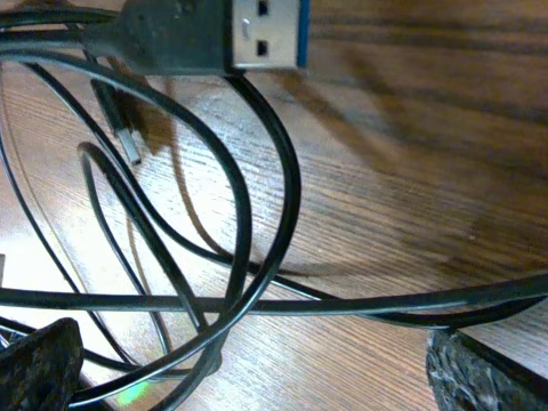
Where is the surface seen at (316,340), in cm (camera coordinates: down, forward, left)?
(4.9, 13.6, -1.5)

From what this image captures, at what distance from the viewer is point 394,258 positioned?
0.10 m

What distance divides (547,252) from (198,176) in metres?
0.10

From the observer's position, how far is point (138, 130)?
0.15m

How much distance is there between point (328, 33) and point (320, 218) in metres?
0.05

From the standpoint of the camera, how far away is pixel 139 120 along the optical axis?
0.14m

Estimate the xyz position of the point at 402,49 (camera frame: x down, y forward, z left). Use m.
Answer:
(-0.034, 0.081, -0.028)

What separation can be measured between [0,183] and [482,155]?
31.9cm

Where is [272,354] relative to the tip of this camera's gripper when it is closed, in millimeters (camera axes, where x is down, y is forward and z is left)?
(28, 61, -3)

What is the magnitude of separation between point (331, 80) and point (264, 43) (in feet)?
0.10

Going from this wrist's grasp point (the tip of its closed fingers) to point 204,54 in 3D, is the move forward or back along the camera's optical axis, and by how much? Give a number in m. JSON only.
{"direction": "back", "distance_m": 0.026}

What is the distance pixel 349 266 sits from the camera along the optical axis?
0.372ft

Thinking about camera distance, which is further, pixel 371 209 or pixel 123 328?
pixel 123 328

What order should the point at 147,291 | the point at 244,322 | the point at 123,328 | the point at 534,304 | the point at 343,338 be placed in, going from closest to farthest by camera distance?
the point at 534,304, the point at 343,338, the point at 244,322, the point at 147,291, the point at 123,328

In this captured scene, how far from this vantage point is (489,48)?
7.3cm

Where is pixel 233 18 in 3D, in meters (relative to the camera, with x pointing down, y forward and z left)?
(-0.033, 0.065, 0.007)

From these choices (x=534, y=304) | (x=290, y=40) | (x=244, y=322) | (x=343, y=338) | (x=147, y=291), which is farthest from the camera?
(x=147, y=291)

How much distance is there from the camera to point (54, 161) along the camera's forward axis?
20.2cm

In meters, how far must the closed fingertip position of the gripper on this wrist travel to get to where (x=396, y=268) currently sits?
0.04

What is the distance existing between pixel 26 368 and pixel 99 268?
16.5cm

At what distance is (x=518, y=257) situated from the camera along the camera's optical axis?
0.09m

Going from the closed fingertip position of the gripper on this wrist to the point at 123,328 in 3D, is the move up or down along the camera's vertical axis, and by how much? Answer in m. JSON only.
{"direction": "down", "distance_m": 0.046}

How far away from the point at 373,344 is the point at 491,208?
0.196ft

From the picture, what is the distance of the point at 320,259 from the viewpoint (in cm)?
11.9

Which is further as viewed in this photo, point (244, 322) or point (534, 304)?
point (244, 322)

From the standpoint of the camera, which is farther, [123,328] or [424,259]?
[123,328]

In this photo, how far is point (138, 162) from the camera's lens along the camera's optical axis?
0.504 feet
